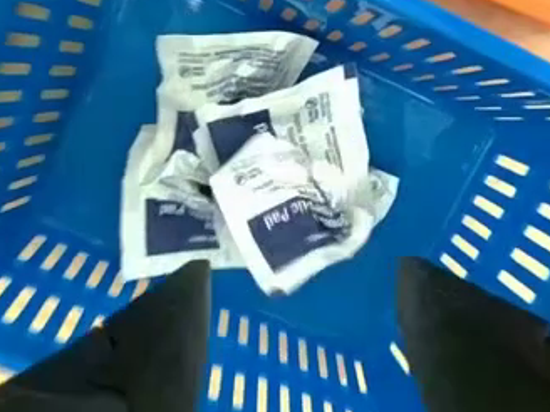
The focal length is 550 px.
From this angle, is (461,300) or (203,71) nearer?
(461,300)

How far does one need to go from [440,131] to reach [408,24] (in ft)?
0.21

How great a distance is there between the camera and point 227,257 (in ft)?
0.54

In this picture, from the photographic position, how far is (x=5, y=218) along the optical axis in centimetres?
15.1

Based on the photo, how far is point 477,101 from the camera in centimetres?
15.5

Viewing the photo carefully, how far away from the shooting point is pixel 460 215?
17.6cm

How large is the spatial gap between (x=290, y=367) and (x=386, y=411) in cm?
3.2

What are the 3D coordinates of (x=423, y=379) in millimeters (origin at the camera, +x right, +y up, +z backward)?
(25, -30, -95)

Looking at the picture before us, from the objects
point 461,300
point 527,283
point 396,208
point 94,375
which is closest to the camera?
point 94,375

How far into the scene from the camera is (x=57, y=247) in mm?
164

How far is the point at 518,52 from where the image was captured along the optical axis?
111mm

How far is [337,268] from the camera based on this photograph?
182 millimetres

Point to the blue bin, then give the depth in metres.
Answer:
(46, 133), 0.151 metres

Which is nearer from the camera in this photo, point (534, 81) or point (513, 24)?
point (534, 81)

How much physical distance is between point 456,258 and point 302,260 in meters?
0.05

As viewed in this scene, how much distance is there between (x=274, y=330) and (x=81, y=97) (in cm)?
9.5

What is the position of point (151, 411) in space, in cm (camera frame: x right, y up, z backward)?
(-1.5, -2.5, -6.6)

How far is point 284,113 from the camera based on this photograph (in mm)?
147
